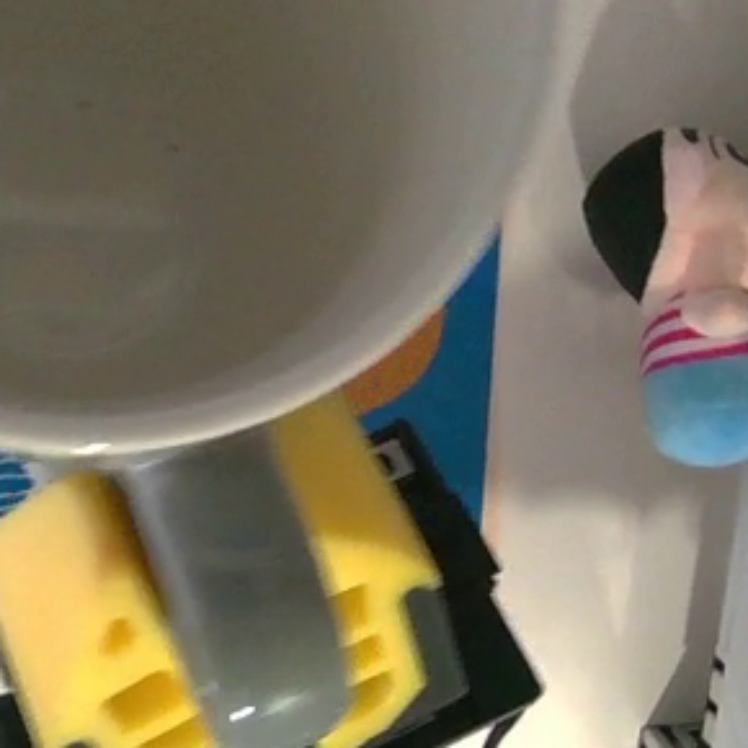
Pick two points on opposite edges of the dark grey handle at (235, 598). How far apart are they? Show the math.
Actual span ≈ 1.5 cm
Endpoints: (171, 621), (317, 570)
Span in pixels = √((317 - 171)² + (621 - 570)²) = 155 px
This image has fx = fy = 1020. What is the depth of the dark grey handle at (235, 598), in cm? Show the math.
Distance = focal length × actual span / span in pixels = 1020 × 1.5 / 155 = 9.9 cm
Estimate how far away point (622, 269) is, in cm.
52.9
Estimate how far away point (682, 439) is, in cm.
49.7
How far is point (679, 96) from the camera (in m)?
0.567
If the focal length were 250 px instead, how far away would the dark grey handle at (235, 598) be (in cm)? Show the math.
Distance = focal length × actual span / span in pixels = 250 × 1.5 / 155 = 2.4 cm
